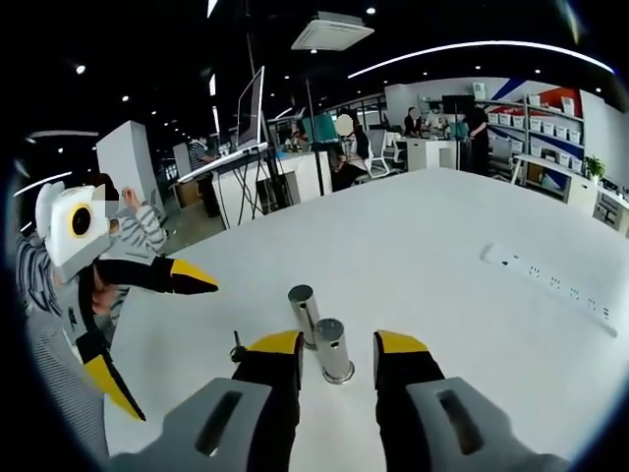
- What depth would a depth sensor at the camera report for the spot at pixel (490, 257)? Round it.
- Around 0.24 m
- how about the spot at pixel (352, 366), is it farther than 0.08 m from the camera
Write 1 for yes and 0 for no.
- 1
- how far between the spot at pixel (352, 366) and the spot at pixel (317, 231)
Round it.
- Around 0.27 m
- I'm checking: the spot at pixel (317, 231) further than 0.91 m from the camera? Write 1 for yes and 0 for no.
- 0
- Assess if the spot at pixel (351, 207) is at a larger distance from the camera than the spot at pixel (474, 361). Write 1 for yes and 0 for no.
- 1
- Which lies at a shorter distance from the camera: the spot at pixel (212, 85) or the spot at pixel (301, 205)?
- The spot at pixel (301, 205)
